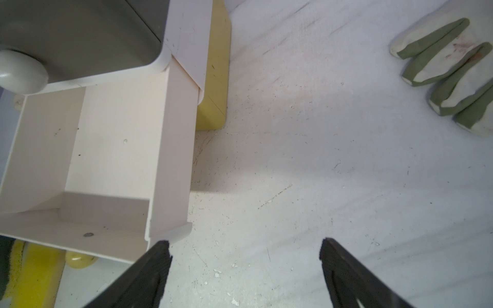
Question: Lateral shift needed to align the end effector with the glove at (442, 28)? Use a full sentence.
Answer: The side offset from the fingertips to the glove at (442, 28) works out to 24.7 cm right.

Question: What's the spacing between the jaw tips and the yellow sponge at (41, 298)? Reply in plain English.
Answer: Straight-line range from the fingertips to the yellow sponge at (41, 298): 40.3 cm.

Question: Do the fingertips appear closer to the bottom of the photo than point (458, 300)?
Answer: No.

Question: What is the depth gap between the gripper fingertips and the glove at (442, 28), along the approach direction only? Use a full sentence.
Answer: The gripper's remaining advance to be level with the glove at (442, 28) is 19.5 cm.

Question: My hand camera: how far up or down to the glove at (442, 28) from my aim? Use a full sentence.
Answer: The up/down offset of the glove at (442, 28) from the tool axis, in the gripper's own frame, is 11.9 cm up.

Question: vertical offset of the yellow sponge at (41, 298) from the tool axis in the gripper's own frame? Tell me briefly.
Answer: It's 23.1 cm down.

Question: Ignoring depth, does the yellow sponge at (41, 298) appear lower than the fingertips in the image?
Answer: Yes.

